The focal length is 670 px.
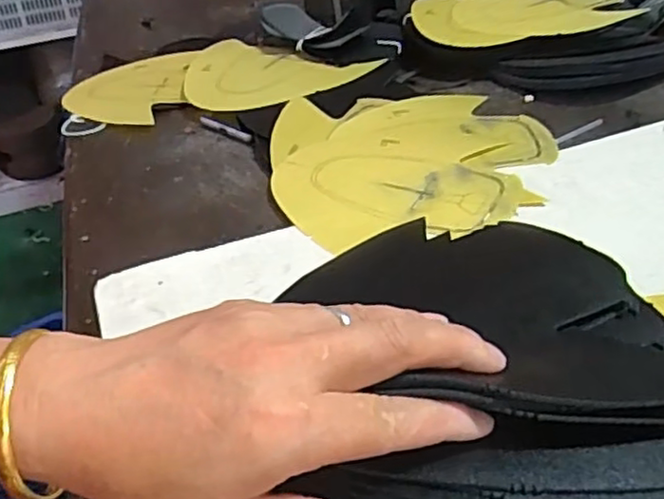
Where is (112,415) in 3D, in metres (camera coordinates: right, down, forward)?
(-0.074, 0.056, 0.222)

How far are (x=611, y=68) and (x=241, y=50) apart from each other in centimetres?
37.8

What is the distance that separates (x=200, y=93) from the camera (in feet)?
2.197

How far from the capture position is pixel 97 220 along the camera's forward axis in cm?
53.5

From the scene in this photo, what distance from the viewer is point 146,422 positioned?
8.59 inches

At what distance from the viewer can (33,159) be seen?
181.4cm

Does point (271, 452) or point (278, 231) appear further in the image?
point (278, 231)

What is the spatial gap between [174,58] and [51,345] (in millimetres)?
580

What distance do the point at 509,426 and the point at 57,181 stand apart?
1818 mm

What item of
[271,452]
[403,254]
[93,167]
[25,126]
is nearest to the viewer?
[271,452]

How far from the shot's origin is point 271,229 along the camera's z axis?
500 mm

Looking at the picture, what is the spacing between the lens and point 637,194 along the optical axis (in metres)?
0.487

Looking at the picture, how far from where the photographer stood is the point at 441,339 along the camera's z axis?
0.795ft

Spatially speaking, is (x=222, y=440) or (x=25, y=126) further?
(x=25, y=126)

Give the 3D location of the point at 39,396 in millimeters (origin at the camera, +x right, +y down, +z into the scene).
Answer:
(-102, 52, 231)

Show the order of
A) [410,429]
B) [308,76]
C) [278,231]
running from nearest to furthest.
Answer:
1. [410,429]
2. [278,231]
3. [308,76]

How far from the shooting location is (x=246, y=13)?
3.036 feet

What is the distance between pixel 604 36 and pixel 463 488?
22.30 inches

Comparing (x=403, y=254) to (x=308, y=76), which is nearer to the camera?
(x=403, y=254)

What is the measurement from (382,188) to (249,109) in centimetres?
18.1

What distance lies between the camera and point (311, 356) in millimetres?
227

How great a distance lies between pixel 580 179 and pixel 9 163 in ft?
5.526

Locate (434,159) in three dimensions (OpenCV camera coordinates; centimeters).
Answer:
(8.2, -7.3, 54.5)
